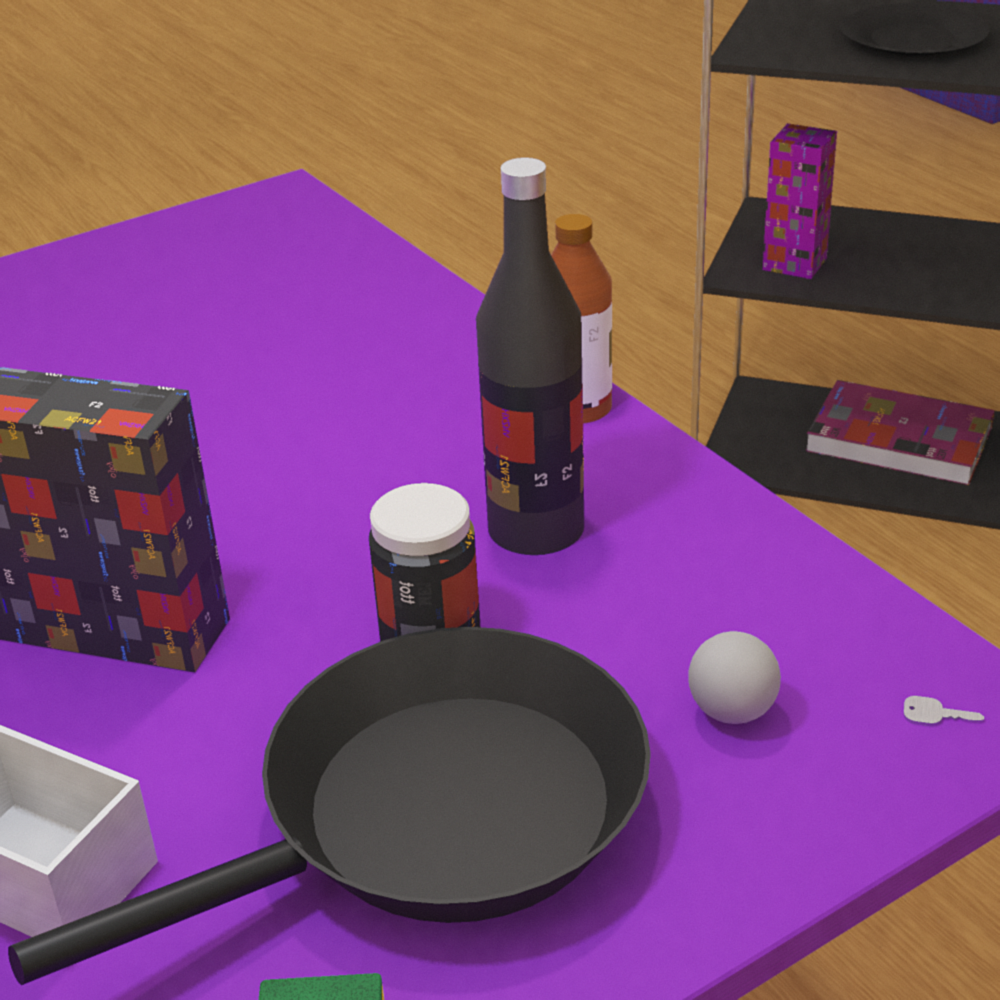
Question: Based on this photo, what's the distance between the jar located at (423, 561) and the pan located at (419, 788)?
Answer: 15.0 centimeters

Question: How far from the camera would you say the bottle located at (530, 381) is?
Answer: 113.9 centimeters

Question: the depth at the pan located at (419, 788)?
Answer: 102.8 centimeters

